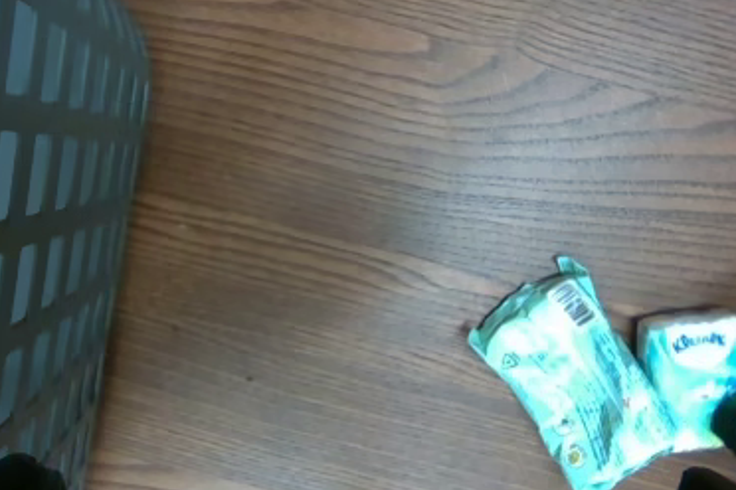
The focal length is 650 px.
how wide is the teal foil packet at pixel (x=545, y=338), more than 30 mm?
yes
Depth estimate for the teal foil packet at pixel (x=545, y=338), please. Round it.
about 36 cm
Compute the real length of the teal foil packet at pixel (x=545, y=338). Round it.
about 12 cm
